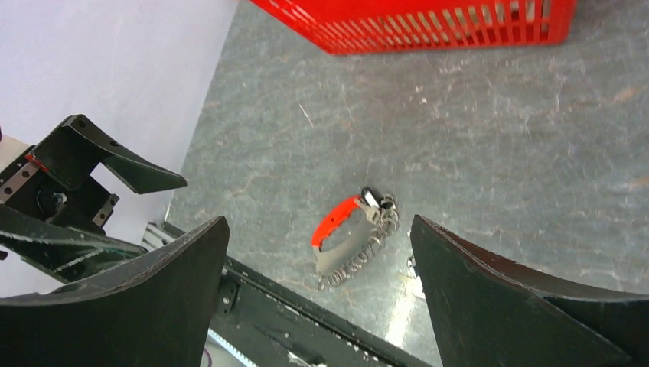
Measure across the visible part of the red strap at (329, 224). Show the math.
Physical size ≈ 11.5 cm
Edge pixels: (311, 244), (357, 195)
Apparent size = √((357 - 311)² + (244 - 195)²) = 67 px
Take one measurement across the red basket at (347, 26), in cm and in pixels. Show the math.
Physical size ≈ 38.8 cm
Edge pixels: (289, 27), (569, 27)
Apparent size = 569 - 289 = 280 px
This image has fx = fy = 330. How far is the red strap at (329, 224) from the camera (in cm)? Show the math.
Distance = focal length × physical size / apparent size = 330 × 11.5 / 67 = 56.6 cm
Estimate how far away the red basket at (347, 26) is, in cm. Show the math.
Distance = focal length × physical size / apparent size = 330 × 38.8 / 280 = 45.7 cm
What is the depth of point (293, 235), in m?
0.587
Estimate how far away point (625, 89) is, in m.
0.364
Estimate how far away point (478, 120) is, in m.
0.448
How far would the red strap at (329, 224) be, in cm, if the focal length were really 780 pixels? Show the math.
Distance = focal length × physical size / apparent size = 780 × 11.5 / 67 = 133.9 cm
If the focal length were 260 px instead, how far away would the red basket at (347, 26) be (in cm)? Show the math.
Distance = focal length × physical size / apparent size = 260 × 38.8 / 280 = 36.0 cm
